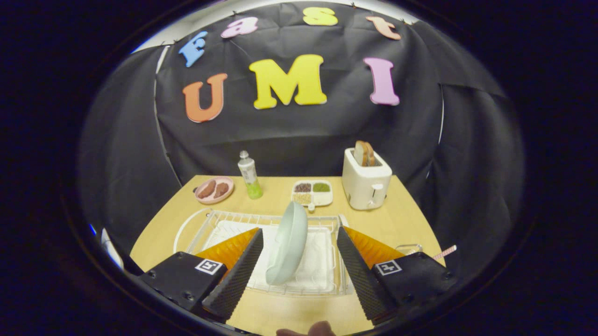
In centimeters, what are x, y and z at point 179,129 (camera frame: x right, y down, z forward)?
(-78.2, -30.5, 66.5)

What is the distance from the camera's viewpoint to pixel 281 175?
2.798 ft

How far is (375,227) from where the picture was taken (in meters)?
0.412

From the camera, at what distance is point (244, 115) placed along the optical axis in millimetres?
684

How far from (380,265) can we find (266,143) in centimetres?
77.5

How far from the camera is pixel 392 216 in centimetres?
44.3

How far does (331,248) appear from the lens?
359mm

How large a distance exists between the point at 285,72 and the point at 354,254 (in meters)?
0.795

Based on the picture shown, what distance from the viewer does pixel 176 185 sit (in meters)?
0.786

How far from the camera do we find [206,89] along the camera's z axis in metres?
0.577

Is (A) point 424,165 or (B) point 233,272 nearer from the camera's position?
(B) point 233,272

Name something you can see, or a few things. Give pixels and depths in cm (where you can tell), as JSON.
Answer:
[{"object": "pale plate", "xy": [288, 250], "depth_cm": 17.8}, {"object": "white dish rack", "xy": [219, 218]}]

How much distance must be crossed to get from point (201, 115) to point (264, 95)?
0.398 m

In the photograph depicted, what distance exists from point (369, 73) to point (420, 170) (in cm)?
76.5

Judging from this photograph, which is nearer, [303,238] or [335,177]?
[303,238]

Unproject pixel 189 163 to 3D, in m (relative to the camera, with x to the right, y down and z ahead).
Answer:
(-0.761, -0.065, 0.790)

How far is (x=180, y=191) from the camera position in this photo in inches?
25.90

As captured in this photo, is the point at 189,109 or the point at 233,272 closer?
the point at 233,272
